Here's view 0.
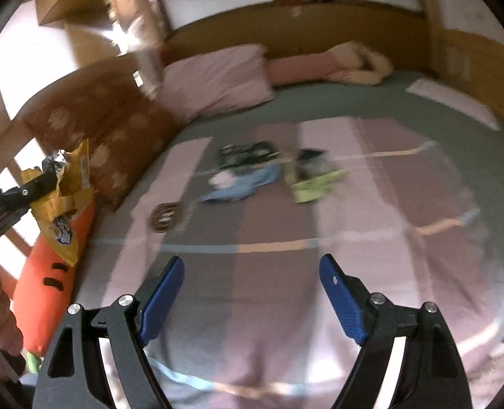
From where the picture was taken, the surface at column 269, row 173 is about 38 cm away.
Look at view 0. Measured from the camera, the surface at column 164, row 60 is 96 cm away.
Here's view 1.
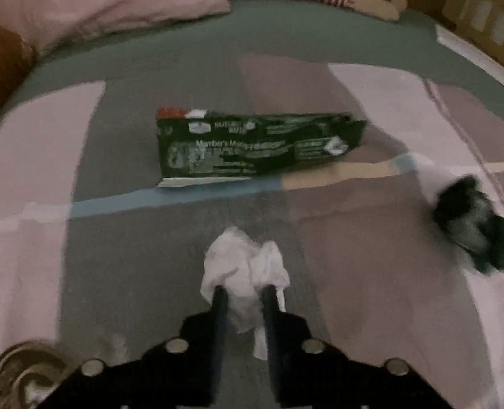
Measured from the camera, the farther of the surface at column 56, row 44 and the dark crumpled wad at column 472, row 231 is the surface at column 56, row 44.
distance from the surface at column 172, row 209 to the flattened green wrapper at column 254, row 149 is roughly 6 cm
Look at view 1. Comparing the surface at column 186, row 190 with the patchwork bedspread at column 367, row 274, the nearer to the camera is the patchwork bedspread at column 367, row 274.
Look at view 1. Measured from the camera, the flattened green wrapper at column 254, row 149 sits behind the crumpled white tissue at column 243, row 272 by 5 cm.
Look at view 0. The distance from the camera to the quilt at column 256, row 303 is 24 cm.
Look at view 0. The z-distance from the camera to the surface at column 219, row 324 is 23 cm.
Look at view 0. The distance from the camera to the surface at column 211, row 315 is 24 cm.
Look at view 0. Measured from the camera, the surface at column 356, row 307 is 7 cm away.
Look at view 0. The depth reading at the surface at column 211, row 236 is 34 cm.
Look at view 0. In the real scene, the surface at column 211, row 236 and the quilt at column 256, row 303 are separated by 14 cm, point to point.
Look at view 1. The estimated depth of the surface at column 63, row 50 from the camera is 35 cm.
